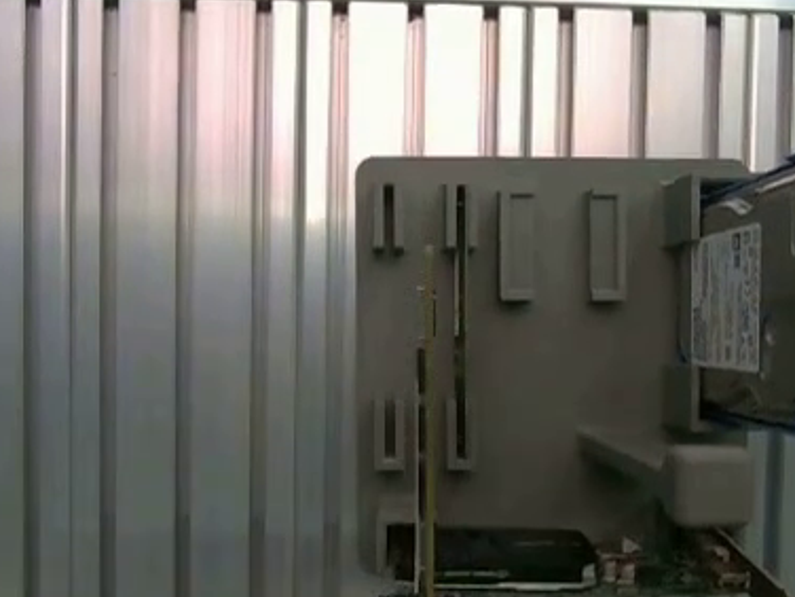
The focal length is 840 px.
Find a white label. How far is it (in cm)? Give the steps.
Position in the image: (726, 259)
Opposite edges: (726, 231), (726, 369)
Size in the image = 369 - 231 = 138 px
Actual size ~ 6.2 cm
Distance = focal length * actual size / size in the image = 840 * 6.2 / 138 = 37.7 cm
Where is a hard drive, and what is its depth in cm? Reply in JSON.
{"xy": [781, 341], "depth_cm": 32.3}
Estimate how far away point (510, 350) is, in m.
0.431
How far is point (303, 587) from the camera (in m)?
0.440
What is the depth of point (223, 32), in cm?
43.3
